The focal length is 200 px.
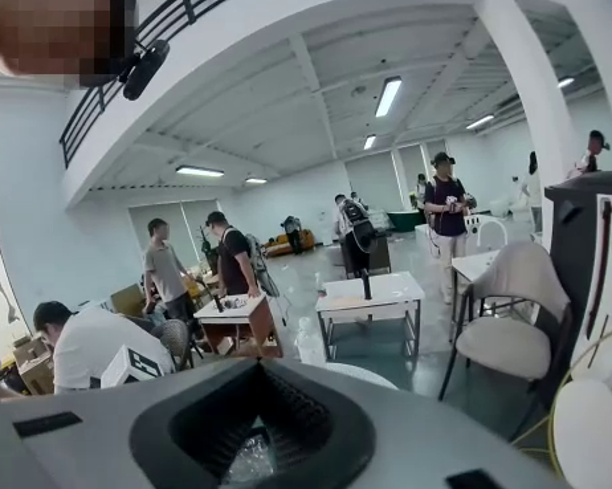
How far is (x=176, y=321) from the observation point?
3.412ft

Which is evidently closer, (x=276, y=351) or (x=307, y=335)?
(x=307, y=335)

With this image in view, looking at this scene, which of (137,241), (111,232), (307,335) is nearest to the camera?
(307,335)

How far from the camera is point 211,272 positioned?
5.101m

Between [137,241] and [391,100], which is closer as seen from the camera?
[391,100]

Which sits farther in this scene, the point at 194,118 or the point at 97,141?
the point at 194,118

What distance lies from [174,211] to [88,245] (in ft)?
7.598

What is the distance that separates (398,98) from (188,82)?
11.133ft

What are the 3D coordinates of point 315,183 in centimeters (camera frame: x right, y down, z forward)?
(30.5, -171.1, 560.5)

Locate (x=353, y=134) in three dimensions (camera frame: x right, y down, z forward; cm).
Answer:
(118.4, -261.0, 456.0)

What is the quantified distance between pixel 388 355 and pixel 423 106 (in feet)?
13.760

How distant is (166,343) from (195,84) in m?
1.983

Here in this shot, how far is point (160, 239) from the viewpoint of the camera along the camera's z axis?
1847 millimetres

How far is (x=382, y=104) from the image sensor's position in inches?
98.10

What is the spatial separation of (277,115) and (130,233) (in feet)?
11.750

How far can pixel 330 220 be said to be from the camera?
576.6 centimetres

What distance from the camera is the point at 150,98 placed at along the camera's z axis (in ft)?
3.836

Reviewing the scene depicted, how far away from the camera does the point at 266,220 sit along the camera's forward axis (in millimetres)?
5727

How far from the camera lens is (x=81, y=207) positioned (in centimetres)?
214.4

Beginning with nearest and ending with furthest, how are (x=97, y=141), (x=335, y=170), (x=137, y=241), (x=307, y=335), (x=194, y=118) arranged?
(x=307, y=335) → (x=97, y=141) → (x=194, y=118) → (x=137, y=241) → (x=335, y=170)

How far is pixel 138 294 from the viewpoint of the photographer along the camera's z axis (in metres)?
2.963

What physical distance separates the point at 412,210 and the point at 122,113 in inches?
257.37

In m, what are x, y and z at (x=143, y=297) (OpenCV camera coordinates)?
(-3.206, 1.042, 3.079)
